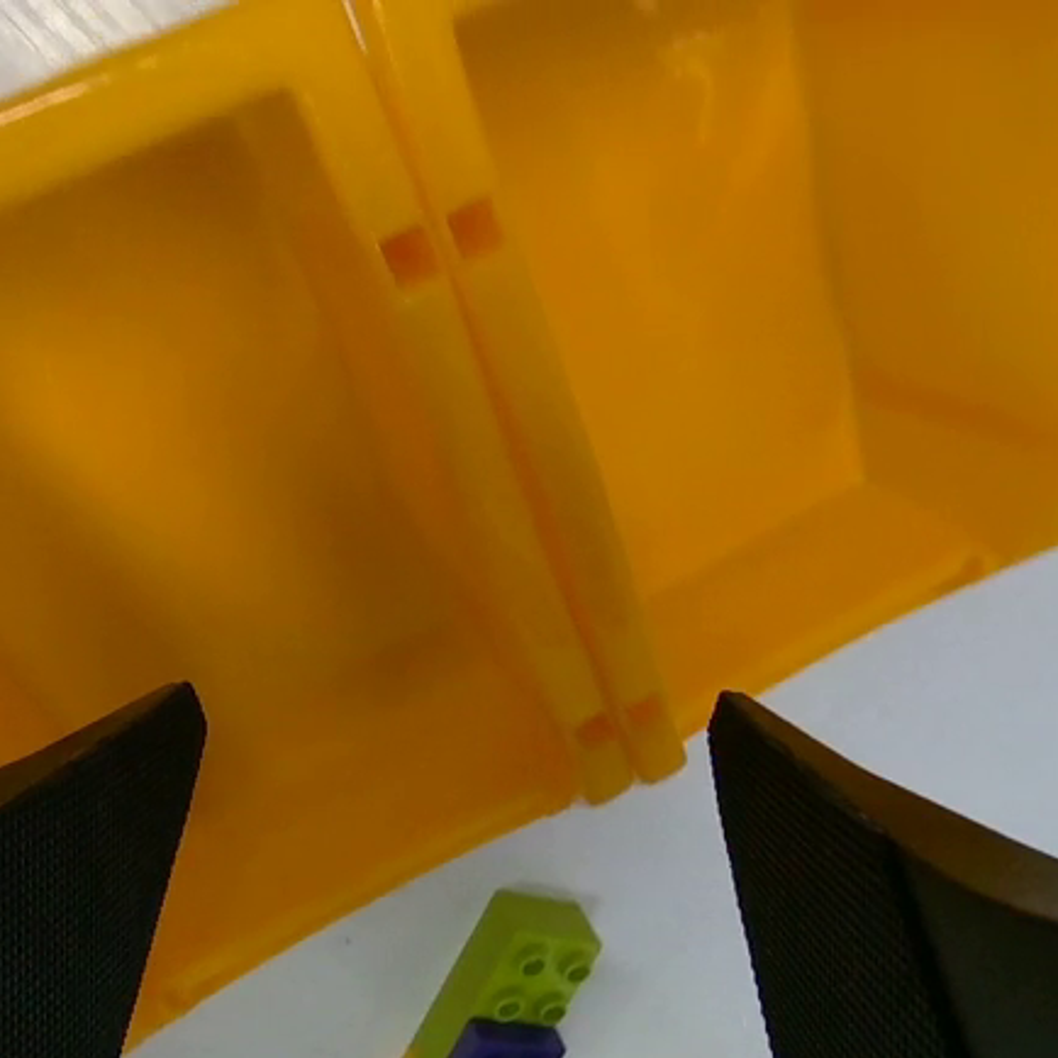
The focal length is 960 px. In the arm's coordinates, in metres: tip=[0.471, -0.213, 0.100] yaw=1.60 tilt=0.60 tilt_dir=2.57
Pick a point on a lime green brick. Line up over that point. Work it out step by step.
Lime green brick: pixel (532, 949)
Spot straight below the gripper: (336, 536)
Offset right in the picture ~ 0.046 m
Offset up in the picture ~ -0.126 m
Picture right, in the arm's axes = (cos(yaw), sin(yaw)) = (cos(1.60), sin(1.60)) = (-0.029, 1.000)
Picture up, in the arm's axes = (-sin(yaw), cos(yaw)) = (-1.000, -0.029)
Move = offset right * picture right + offset up * picture up = 0.046 * (-0.029, 1.000) + (-0.126) * (-1.000, -0.029) = (0.125, 0.050) m
Goal = tip + move = (0.471, -0.213) + (0.125, 0.050) = (0.596, -0.163) m
Length of the move = sqrt(0.125**2 + 0.050**2) = 0.135 m
Lined up before the move (within 0.02 m)? 0.135 >= 0.02, so no
